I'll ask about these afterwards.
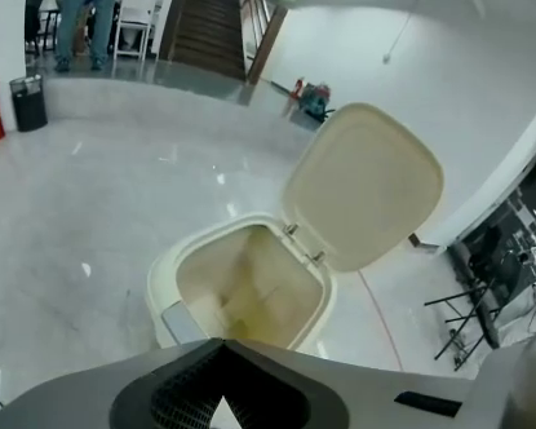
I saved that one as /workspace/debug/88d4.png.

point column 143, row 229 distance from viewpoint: 61.5 cm.
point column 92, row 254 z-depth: 44.9 cm.
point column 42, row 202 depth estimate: 44.7 cm.
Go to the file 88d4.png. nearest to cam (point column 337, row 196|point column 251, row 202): Point column 337, row 196.
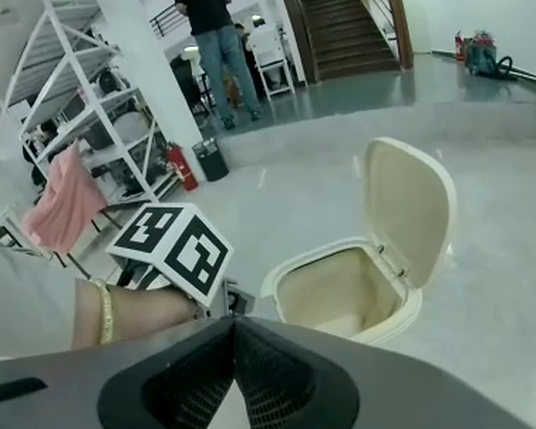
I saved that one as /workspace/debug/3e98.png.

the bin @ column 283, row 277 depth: 44.7 cm.
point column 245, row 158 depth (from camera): 185.3 cm.
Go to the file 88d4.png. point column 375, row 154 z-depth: 25.0 cm.
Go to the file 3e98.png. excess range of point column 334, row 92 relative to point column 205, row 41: 47.3 cm.
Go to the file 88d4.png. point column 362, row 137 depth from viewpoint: 25.6 cm.
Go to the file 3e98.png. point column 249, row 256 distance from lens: 102.4 cm.
